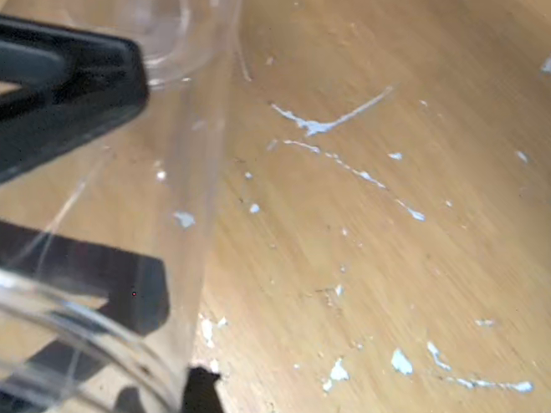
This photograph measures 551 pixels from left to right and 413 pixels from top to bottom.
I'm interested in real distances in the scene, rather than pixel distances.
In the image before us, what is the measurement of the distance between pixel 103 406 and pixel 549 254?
8.30 inches

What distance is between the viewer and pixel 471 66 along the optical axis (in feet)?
0.865

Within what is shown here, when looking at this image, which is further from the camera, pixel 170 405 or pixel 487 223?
pixel 487 223

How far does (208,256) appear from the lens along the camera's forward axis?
278 millimetres

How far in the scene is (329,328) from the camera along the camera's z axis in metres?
0.265

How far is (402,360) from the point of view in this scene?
0.259 metres

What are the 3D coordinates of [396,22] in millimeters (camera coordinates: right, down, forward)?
(55, -82, 271)

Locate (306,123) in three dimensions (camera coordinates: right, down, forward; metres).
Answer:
(0.013, -0.038, 0.274)

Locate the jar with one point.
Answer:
[125,161]

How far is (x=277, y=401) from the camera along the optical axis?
26.6cm

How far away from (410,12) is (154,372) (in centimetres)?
22.6

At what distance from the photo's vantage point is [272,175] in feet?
0.903

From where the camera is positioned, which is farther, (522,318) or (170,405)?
(522,318)

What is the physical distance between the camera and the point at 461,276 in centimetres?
25.8

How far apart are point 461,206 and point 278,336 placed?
0.306ft

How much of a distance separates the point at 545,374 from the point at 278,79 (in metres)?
0.151

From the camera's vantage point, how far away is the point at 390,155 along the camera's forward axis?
10.49 inches
